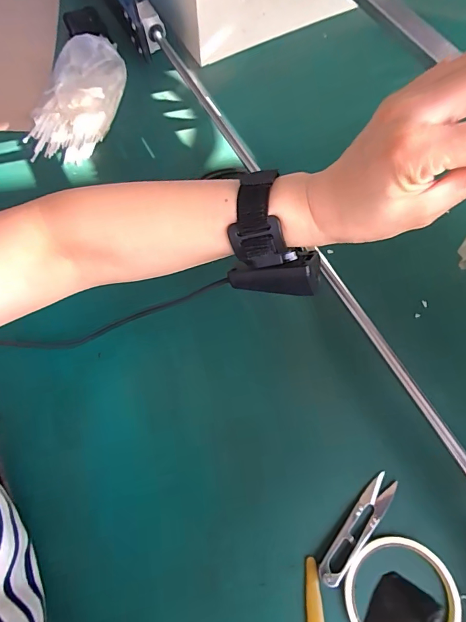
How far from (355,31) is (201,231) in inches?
21.25

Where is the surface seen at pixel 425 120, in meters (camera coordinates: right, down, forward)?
(0.092, -0.091, 0.193)

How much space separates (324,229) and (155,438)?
0.968 feet

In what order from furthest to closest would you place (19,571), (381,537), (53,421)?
(53,421), (381,537), (19,571)

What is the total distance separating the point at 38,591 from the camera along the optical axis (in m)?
0.291

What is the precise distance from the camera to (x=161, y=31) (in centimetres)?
53.3

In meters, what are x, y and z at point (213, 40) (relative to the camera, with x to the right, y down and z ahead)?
(-0.028, -0.371, 0.551)

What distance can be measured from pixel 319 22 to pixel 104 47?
324 mm

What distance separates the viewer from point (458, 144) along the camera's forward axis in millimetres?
188

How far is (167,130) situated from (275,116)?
226 mm

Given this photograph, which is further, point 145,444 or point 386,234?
point 145,444

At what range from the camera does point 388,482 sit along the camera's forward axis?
1.117 ft

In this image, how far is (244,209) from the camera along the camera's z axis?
0.255 meters

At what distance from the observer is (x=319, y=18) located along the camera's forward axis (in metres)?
0.609

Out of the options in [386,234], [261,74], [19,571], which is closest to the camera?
[386,234]

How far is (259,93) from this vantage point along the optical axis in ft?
2.077

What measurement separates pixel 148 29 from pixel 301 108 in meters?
0.264

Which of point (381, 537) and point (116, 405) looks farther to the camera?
point (116, 405)

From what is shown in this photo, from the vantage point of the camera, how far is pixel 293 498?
36.4 cm

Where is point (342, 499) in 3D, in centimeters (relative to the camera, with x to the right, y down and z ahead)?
(10.0, 17.3, 34.6)

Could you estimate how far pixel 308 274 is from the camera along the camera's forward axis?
28.9 cm

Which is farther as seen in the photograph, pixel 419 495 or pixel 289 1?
pixel 289 1

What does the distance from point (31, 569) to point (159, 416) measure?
17.7 cm
